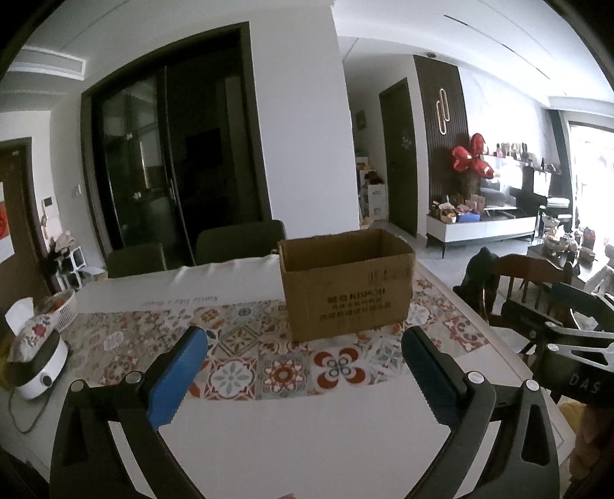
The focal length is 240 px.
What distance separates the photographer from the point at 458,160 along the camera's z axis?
203.5cm

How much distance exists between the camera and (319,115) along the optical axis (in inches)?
51.14

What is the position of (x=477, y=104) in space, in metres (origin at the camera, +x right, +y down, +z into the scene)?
(2.138, -1.934, 1.827)

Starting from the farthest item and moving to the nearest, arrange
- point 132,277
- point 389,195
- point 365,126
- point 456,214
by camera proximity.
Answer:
point 365,126 → point 389,195 → point 456,214 → point 132,277

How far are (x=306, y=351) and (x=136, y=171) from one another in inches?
72.98

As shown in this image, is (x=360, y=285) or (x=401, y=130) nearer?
(x=360, y=285)

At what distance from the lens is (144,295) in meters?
0.650

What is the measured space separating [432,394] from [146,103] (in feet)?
6.854

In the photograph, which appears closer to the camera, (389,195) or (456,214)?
(456,214)

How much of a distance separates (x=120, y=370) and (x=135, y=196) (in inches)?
64.90

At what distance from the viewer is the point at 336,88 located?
4.028 feet

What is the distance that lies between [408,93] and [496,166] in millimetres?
1447

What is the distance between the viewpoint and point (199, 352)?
9.8cm

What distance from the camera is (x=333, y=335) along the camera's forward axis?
42.0 centimetres

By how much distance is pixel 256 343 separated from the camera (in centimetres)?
42.8

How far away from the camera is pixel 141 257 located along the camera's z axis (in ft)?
2.747

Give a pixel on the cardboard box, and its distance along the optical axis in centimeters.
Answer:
[345,284], 37.2 centimeters

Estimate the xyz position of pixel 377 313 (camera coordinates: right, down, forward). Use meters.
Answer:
(0.134, 0.096, 0.410)
